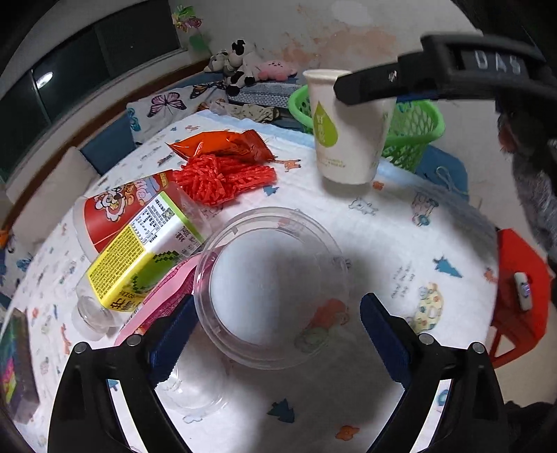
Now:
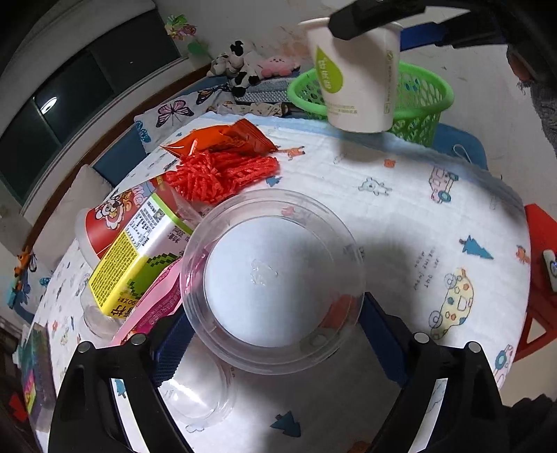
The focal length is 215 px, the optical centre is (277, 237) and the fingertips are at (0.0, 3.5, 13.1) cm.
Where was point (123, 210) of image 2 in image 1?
[125, 203]
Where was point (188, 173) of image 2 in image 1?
[195, 175]
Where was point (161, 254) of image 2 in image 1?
[166, 251]
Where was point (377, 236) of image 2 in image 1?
[362, 250]
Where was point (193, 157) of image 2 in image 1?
[200, 160]
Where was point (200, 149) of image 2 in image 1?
[205, 152]
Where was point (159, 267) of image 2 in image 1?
[162, 263]
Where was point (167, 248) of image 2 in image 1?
[173, 246]
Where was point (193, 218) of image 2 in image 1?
[199, 219]
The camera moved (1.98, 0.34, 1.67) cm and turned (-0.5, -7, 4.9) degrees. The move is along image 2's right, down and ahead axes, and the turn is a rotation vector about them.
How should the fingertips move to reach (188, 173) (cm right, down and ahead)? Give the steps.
Same point in image 1: (195, 175)
Lens distortion: small
Corrected for the turn = (195, 175) rotated by (0.5, 7, -4.9) degrees = (219, 181)
Shift in x = 219 − 188 = 31 px
Pixels from centre = 219 − 277 = -58 px
Depth = (focal length × move right − pixels from centre × move ahead) ÷ shift = (215 × 1.98 − (-58) × 1.67) ÷ 31 = (425.7 − (-96.86)) ÷ 31 = 522.56 ÷ 31 = 16.9 cm
Right of the camera ≈ -7.8 cm
Down from the camera ≈ -5.5 cm
From the fingertips = (right, down, depth) − fingertips = (-7.8, -5.5, 16.9) − (0.0, 3.5, 13.1) = (-7.8, -9.0, 3.8) cm
If I closed now, would that point be between the fingertips? no
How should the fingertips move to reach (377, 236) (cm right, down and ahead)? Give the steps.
Same point in image 1: (362, 250)
Lens distortion: too large to triangulate
Depth by eye ≈ 14.0 cm
Right of the camera ≈ 7.0 cm
Down from the camera ≈ 0.0 cm
From the fingertips = (right, down, depth) − fingertips = (7.0, 0.0, 14.0) − (0.0, 3.5, 13.1) = (7.0, -3.5, 0.9) cm
If I closed now, would that point be between the fingertips? no
